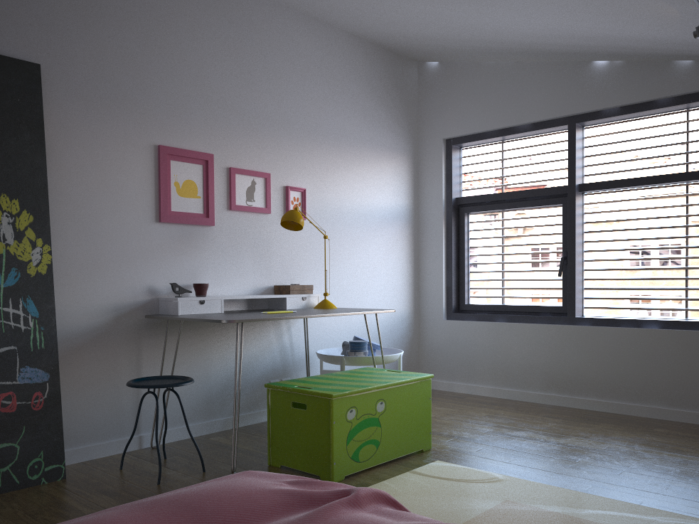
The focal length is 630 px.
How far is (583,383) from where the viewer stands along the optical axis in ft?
14.8

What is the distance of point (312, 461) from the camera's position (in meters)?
2.94

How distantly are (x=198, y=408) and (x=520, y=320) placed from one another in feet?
8.37

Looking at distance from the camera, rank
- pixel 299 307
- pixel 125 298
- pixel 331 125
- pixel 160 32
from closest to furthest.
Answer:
1. pixel 125 298
2. pixel 160 32
3. pixel 299 307
4. pixel 331 125

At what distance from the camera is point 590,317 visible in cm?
457

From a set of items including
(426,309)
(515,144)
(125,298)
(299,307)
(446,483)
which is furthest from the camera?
(426,309)

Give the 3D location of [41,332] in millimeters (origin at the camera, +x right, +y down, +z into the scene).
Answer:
(-1460, 334, 2965)

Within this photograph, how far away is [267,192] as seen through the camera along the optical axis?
423 centimetres

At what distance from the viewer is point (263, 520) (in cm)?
125

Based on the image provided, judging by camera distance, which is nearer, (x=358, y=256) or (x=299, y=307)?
(x=299, y=307)

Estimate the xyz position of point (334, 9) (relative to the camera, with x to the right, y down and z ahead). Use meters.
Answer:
(-0.10, -1.68, 4.31)

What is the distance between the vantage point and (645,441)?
358cm

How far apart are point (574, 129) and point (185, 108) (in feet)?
9.03

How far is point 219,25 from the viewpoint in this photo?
13.1ft

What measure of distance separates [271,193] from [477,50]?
6.29 feet

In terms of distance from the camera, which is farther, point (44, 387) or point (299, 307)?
point (299, 307)

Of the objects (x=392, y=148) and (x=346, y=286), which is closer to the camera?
(x=346, y=286)

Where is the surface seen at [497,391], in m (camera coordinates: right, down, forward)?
(1.17, 1.03, 4.95)

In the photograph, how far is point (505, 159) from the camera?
5162mm

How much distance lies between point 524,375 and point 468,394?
0.50m

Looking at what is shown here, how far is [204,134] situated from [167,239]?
2.31 feet

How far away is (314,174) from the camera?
458 cm

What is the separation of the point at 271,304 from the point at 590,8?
253 cm
